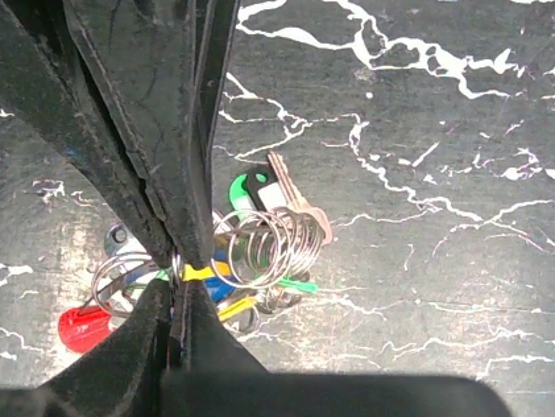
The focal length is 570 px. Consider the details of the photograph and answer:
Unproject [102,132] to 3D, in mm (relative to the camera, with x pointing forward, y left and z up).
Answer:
(102, 32, 14)

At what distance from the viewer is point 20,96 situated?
9.1 cm

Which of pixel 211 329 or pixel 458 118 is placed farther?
pixel 458 118

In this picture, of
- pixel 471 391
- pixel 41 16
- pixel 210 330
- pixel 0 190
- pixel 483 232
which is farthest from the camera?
pixel 483 232

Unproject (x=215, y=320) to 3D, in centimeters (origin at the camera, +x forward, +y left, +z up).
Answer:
(11.0, 1.2, -2.2)

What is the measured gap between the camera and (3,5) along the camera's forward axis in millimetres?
74

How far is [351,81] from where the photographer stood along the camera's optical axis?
0.979ft

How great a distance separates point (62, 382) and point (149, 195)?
0.160ft

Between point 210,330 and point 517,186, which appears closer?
point 210,330

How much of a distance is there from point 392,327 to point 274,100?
12.7 cm

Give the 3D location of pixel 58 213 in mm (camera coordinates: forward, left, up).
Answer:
(277, 111, -2)

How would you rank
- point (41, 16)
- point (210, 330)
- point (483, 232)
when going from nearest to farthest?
point (41, 16)
point (210, 330)
point (483, 232)

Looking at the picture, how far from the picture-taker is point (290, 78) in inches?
11.62

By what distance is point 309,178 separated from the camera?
0.958ft

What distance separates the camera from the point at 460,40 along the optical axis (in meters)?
0.31

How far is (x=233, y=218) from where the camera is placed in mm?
285

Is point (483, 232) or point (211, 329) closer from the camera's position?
point (211, 329)

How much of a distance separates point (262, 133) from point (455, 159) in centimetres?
9.7

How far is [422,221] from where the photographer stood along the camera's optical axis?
29.6cm

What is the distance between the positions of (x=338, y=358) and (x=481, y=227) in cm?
9.7

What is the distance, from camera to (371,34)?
301 mm

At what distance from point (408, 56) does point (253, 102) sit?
0.269 feet

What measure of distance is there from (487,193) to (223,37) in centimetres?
20.2
